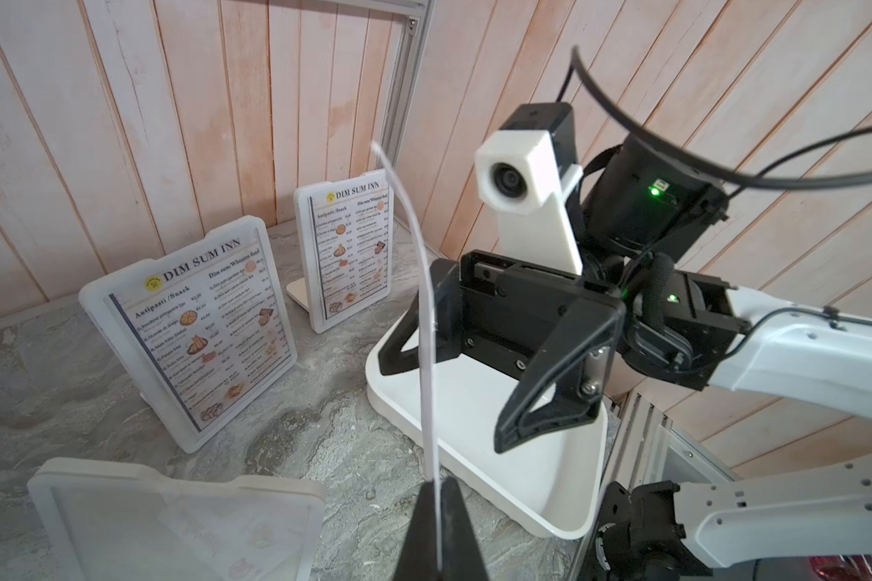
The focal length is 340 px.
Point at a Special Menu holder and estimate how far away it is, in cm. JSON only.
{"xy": [344, 218], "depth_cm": 48.6}
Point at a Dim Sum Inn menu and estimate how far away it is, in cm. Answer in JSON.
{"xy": [188, 314], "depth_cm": 33.8}
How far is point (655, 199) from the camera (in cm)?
20.0
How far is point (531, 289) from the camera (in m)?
0.187
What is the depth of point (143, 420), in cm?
40.3
